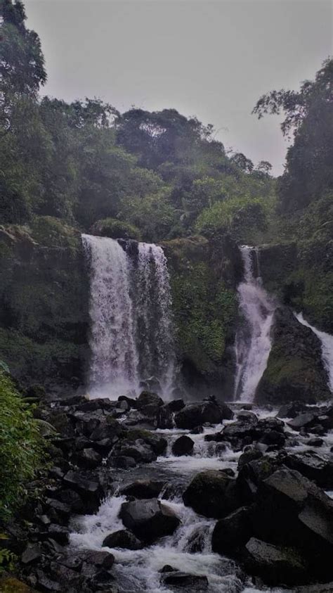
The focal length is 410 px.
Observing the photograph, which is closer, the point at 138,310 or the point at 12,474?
the point at 12,474

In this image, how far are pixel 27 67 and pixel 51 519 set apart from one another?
2827 cm

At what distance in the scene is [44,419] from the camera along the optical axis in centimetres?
1141

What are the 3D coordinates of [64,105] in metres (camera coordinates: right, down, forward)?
(-9.53, -17.81, 38.41)

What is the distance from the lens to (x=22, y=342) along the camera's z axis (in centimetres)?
2058

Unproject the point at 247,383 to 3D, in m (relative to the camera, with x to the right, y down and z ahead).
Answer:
(4.39, 4.67, 22.28)

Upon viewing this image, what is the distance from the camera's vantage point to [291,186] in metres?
33.8

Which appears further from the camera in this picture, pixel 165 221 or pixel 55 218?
pixel 165 221

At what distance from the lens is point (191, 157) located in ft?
156

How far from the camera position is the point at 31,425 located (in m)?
6.43

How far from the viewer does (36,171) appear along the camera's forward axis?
81.5ft

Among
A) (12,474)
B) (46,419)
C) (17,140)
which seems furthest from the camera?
(17,140)

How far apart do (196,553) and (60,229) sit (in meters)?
19.7

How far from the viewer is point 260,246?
28.0 metres

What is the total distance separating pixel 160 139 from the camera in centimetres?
4866

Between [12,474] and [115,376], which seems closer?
[12,474]

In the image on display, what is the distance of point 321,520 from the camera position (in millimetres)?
6230

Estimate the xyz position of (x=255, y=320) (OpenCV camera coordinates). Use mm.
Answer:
(5415, 1455, 25109)

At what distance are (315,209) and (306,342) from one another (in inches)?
482

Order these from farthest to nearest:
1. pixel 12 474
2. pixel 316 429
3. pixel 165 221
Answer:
pixel 165 221
pixel 316 429
pixel 12 474

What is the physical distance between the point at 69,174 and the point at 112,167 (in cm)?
737

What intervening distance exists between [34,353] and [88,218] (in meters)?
15.8

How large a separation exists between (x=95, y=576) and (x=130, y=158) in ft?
116
